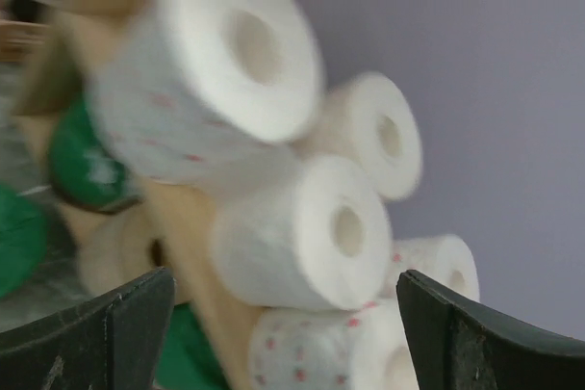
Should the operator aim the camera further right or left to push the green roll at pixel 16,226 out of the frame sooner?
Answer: Right.
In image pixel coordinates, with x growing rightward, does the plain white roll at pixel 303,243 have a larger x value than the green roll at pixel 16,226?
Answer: Yes.
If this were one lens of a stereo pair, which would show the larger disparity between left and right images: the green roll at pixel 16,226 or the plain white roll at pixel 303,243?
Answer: The plain white roll.
